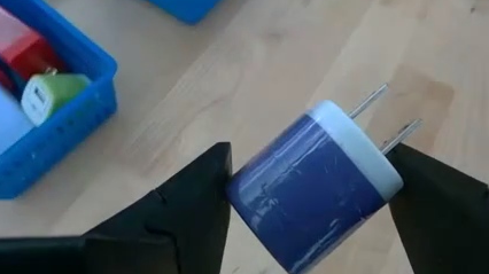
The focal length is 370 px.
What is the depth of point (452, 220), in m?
0.070
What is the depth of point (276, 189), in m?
0.083
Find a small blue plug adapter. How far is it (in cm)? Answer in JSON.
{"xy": [309, 189], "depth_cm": 8.2}
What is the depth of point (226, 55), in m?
0.299
